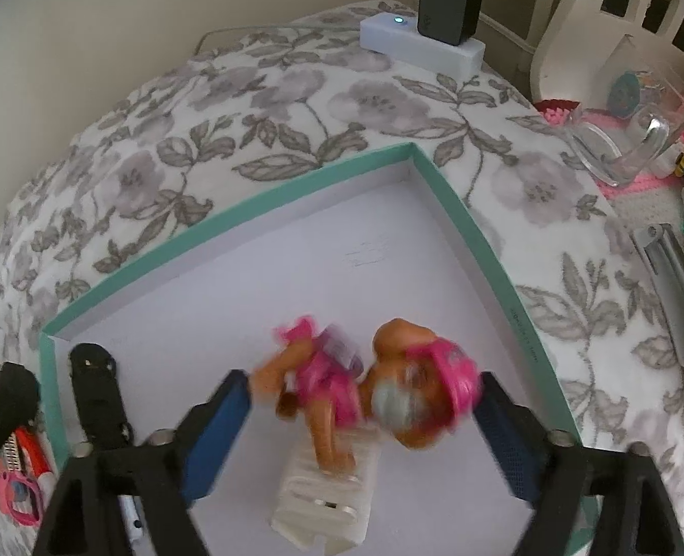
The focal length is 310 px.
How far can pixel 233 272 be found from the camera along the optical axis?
0.175 meters

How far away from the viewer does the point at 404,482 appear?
12.5 centimetres

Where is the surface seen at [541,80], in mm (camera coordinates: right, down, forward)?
(181, -186, 203)

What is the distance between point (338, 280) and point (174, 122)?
23.5 centimetres

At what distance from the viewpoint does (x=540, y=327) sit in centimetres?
14.4

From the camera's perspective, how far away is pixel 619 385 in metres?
0.123

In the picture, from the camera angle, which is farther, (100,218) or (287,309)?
(100,218)

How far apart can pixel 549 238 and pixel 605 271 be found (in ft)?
0.156

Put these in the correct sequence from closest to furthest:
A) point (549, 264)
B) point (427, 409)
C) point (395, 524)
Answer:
point (427, 409)
point (395, 524)
point (549, 264)

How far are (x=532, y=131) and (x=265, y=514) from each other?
314 mm

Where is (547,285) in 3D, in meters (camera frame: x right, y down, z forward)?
(0.117, 0.003, 0.152)

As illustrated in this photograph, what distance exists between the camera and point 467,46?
0.663 ft

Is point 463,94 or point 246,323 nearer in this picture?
point 246,323

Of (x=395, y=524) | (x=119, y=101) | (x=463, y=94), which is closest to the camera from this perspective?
(x=395, y=524)

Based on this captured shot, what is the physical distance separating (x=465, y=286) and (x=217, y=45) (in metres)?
0.419

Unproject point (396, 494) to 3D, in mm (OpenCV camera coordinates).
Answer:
(25, 104, 123)

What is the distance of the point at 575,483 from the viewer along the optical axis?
0.146 feet

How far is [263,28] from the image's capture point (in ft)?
0.995

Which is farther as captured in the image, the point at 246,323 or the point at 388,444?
the point at 246,323

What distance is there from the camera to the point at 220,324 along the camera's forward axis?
0.165 m

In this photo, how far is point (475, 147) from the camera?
0.192 m

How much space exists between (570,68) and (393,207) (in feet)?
0.792

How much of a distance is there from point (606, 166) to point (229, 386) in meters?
0.302
